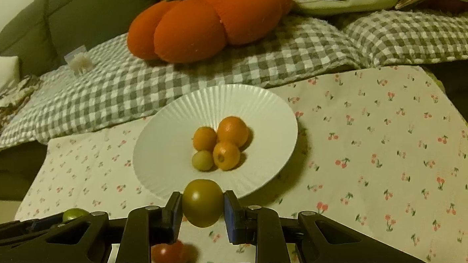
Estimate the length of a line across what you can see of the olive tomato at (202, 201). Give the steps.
True size ≈ 2.7 cm
Edge pixels: (202, 179), (203, 227)
Apparent size = √((203 - 202)² + (227 - 179)²) = 48 px
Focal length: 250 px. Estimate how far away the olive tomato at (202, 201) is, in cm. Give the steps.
Depth = focal length × true size / apparent size = 250 × 2.7 / 48 = 14.1 cm
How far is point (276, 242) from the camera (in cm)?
7.1
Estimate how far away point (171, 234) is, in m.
0.095
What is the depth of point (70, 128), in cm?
51.4
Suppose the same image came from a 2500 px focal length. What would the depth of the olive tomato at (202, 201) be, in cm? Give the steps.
Depth = focal length × true size / apparent size = 2500 × 2.7 / 48 = 140.6 cm
